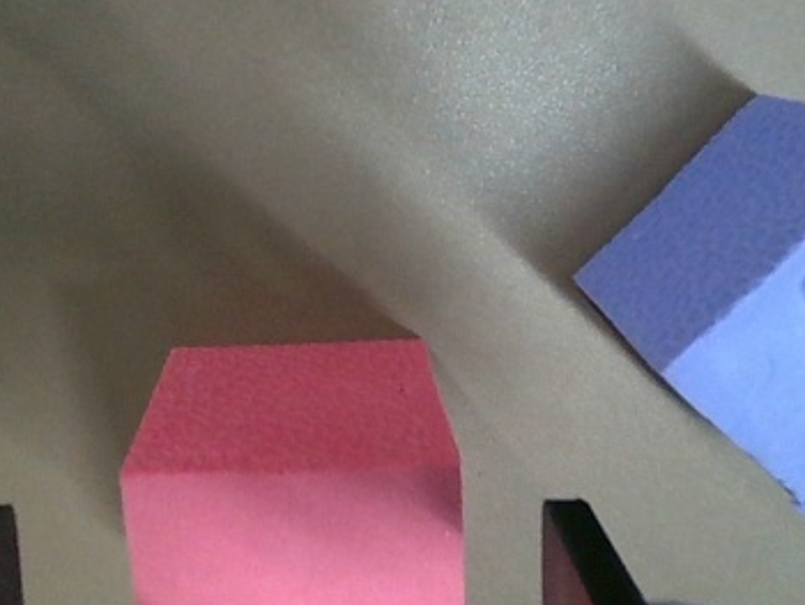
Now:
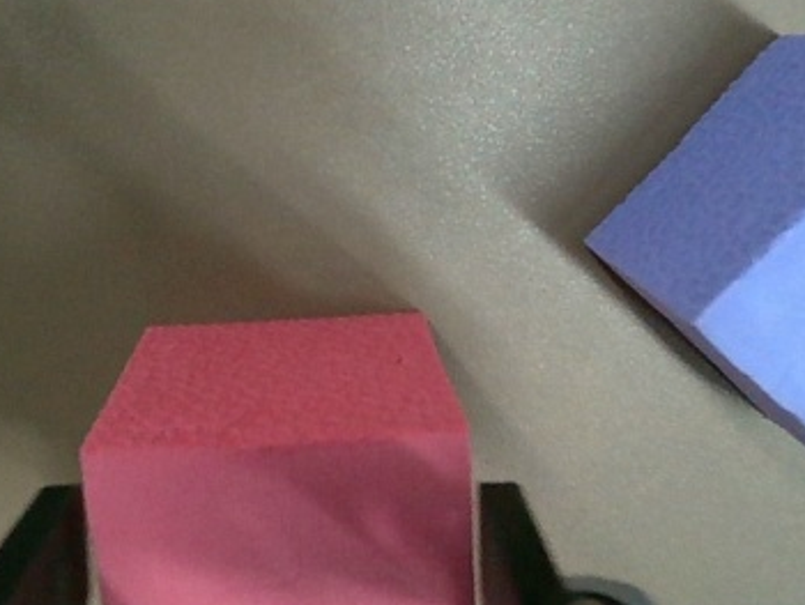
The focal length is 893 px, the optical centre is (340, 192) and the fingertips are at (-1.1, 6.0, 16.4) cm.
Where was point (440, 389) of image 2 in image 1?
[437, 421]
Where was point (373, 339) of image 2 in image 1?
[378, 366]
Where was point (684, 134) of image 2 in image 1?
[667, 183]
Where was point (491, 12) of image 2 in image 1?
[492, 69]
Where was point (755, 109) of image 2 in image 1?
[730, 167]
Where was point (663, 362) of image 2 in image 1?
[642, 387]
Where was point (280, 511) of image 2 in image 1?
[294, 530]
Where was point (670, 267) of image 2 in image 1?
[645, 317]
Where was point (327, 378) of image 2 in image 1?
[336, 406]
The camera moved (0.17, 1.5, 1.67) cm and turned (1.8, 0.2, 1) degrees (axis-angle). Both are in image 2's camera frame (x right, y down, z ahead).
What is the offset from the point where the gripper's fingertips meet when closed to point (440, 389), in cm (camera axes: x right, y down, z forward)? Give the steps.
In image 1: (437, 421)
Lens distortion: small
Without the rotation = (437, 421) rotated by (-1.8, -0.2, -1) degrees = (439, 449)
Parallax in y = 449 - 389 = 60 px
Pixels from centre = 449 - 192 = 257 px
Depth = (focal length × move down - pixels from centre × move ahead) / parallax = (893 × 1.5 - 257 × 1.67) / 60 = (1339.5 - 429.19) / 60 = 910.31 / 60 = 15.2 cm
Right of the camera = (x - centre x) × depth / focal length = (440 - 340) × 15.2 / 893 = 1.7 cm
Down from the camera = (y - centre y) × depth / focal length = (389 - 192) × 15.2 / 893 = 3.4 cm
From the fingertips = (right, down, depth) - fingertips = (1.7, 3.4, 15.2) - (-1.1, 6.0, 16.4) = (2.8, -2.6, -1.2) cm
Between the fingers? no
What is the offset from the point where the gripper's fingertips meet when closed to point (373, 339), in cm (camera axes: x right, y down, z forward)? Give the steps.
In image 1: (378, 366)
Lens distortion: small
Without the rotation = (378, 366) rotated by (-1.8, -0.2, -1) degrees = (378, 395)
Parallax in y = 395 - 339 = 56 px
Pixels from centre = 395 - 192 = 203 px
Depth = (focal length × move down - pixels from centre × move ahead) / parallax = (893 × 1.5 - 203 × 1.67) / 56 = (1339.5 - 339.01) / 56 = 1000.49 / 56 = 17.9 cm
Right of the camera = (x - centre x) × depth / focal length = (373 - 340) × 17.9 / 893 = 0.7 cm
Down from the camera = (y - centre y) × depth / focal length = (339 - 192) × 17.9 / 893 = 2.9 cm
From the fingertips = (right, down, depth) - fingertips = (0.7, 2.9, 17.9) - (-1.1, 6.0, 16.4) = (1.8, -3.1, 1.5) cm
Between the fingers? no
